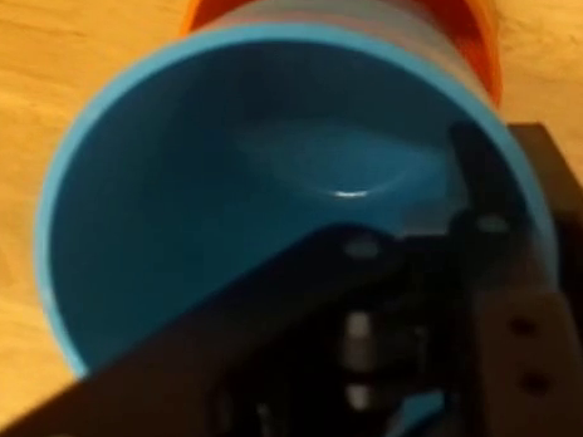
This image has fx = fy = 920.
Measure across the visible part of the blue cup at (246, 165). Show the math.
Physical size ~ 7.0 cm
Endpoints: (38, 213), (493, 110)
Size in the image = sqrt((493 - 38)**2 + (213 - 110)**2) = 467 px
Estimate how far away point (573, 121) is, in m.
0.28
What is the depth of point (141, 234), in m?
0.17
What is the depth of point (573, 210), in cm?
13.6
